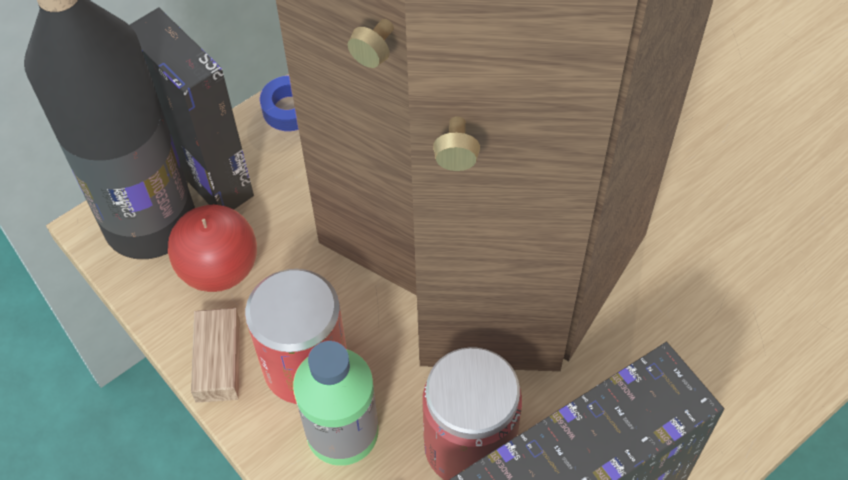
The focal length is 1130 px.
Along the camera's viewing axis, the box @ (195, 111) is 92.8 centimeters out.
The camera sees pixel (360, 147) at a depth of 86.2 centimeters.
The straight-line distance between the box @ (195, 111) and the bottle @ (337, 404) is 27.4 centimeters.
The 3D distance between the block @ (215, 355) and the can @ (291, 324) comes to 11.5 centimeters.
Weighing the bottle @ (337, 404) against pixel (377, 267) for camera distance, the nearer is the bottle @ (337, 404).
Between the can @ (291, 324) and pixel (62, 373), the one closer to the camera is the can @ (291, 324).
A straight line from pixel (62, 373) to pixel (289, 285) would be 119.6 centimeters long.
